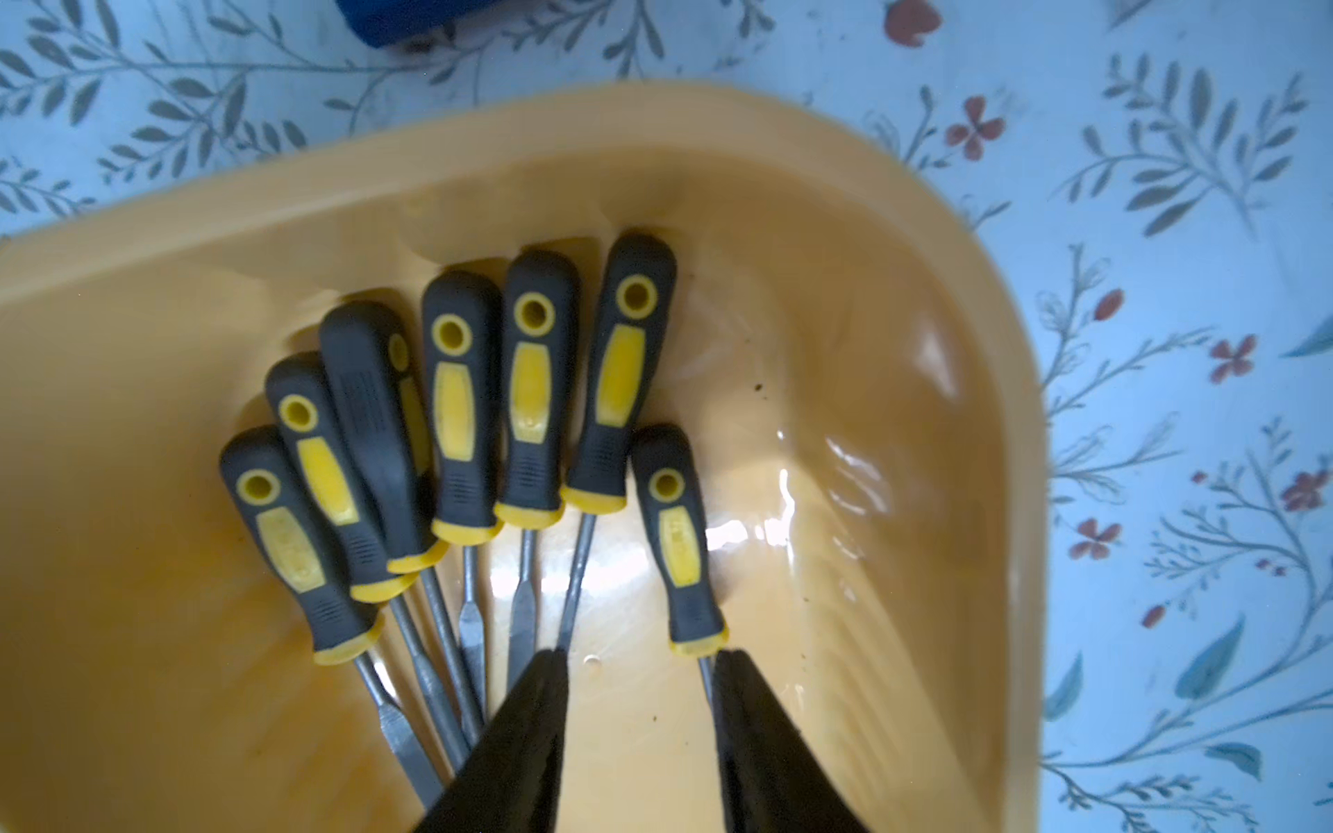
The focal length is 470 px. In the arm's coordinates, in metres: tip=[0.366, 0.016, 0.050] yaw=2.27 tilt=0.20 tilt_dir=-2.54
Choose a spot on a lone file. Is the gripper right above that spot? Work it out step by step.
Lone file: pixel (678, 533)
Where the gripper would land: (646, 554)
Error right in the image ≈ 0.008 m
Error up in the image ≈ 0.016 m
Image right, in the arm's axes = (cos(yaw), sin(yaw)) = (cos(2.27), sin(2.27)) = (-0.644, 0.765)
Image up, in the arm's axes = (-sin(yaw), cos(yaw)) = (-0.765, -0.644)
Move = error right × image right + error up × image up = 0.008 × (-0.644, 0.765) + 0.016 × (-0.765, -0.644) = (-0.017, -0.004) m
Goal = tip + move = (0.366, 0.016) + (-0.017, -0.004) = (0.349, 0.012) m
Length of the move = √((-0.017)² + (-0.004)²) = 0.017 m
Lined up (within 0.02 m)? 0.017 < 0.02, so yes
